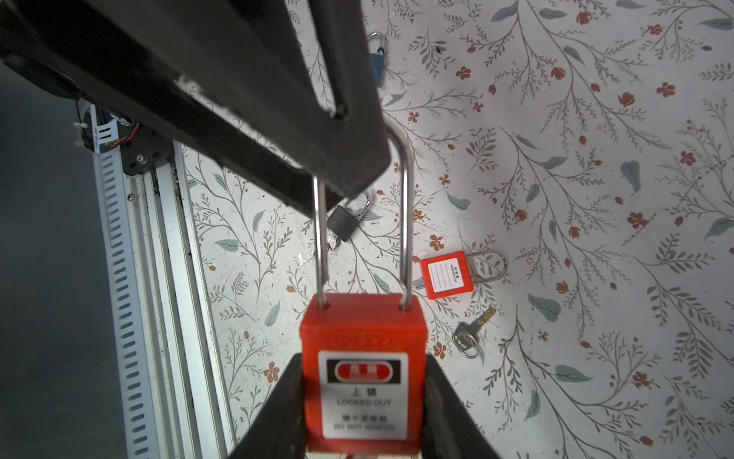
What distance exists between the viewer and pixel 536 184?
28.1cm

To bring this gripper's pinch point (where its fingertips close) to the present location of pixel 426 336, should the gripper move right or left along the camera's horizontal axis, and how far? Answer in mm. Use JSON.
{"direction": "right", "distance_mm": 20}

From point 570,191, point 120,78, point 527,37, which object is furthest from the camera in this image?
point 527,37

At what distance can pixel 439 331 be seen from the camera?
27.0 cm

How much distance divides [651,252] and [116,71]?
40.3 cm

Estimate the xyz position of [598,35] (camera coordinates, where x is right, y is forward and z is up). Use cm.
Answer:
(27.3, 29.9, 20.4)

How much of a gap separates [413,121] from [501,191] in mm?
127

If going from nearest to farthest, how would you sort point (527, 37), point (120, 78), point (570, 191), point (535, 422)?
point (120, 78) < point (535, 422) < point (570, 191) < point (527, 37)

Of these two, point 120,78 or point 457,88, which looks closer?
point 120,78

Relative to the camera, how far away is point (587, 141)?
28.1 centimetres

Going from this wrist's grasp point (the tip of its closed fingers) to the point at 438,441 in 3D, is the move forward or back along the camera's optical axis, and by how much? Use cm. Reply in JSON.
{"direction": "back", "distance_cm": 2.7}

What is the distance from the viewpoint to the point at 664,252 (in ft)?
0.833

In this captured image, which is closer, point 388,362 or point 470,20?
point 388,362

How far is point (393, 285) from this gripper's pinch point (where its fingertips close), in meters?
0.193

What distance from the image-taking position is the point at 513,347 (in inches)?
10.16

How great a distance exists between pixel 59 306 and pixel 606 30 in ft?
2.473

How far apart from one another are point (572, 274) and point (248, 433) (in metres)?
0.313

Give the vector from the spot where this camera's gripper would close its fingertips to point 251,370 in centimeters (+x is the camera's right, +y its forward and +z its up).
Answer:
(-12.7, 19.6, -10.7)

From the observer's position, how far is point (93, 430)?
304mm

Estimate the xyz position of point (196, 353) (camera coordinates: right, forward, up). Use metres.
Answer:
(-0.198, 0.302, -0.144)

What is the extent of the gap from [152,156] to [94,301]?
191 millimetres

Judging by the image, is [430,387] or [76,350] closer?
[430,387]

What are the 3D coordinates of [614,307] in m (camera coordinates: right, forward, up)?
(0.245, 0.252, -0.078)

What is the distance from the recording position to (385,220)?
29.8cm

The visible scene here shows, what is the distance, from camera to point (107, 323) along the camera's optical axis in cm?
32.4

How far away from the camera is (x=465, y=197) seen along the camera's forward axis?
0.289 m

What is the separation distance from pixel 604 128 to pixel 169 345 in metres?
0.551
